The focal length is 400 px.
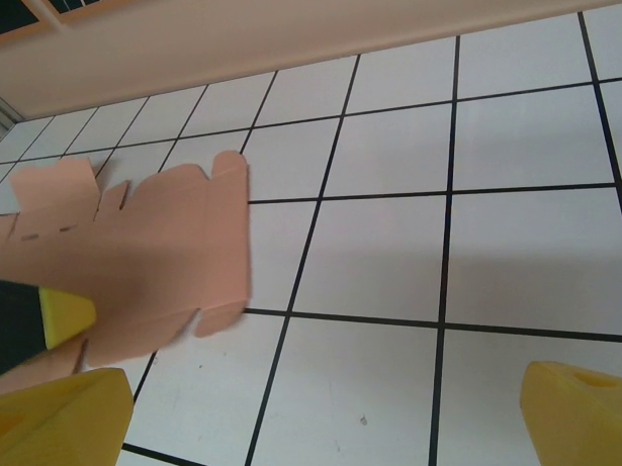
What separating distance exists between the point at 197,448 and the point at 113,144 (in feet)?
1.32

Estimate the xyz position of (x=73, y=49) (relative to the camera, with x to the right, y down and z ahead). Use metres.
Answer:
(-0.334, -0.258, 0.563)

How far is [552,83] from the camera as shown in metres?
0.31

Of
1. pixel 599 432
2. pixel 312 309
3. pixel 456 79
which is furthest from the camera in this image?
pixel 456 79

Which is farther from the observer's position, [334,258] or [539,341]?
[334,258]

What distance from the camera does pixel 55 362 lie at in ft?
1.04

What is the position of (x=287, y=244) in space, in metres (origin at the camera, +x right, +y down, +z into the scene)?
(-0.018, 0.009, 0.308)

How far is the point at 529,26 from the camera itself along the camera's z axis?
356 millimetres

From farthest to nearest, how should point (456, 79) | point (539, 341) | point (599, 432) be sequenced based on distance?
1. point (456, 79)
2. point (539, 341)
3. point (599, 432)

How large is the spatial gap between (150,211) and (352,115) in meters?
0.22

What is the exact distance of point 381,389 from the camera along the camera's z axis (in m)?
0.22

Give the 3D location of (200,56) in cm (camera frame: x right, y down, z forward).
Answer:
(-14.3, -22.9, 52.0)

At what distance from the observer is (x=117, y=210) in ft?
1.36

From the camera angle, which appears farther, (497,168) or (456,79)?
(456,79)

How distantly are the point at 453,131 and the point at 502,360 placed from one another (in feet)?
0.60

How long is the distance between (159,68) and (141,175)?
0.20 m

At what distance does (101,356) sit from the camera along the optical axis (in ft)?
1.01

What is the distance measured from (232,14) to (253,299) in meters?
0.35

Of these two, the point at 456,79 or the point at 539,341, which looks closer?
the point at 539,341

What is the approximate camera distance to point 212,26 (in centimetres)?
48.2

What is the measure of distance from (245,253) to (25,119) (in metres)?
0.66

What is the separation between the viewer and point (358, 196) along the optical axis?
12.23 inches

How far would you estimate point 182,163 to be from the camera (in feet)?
1.39
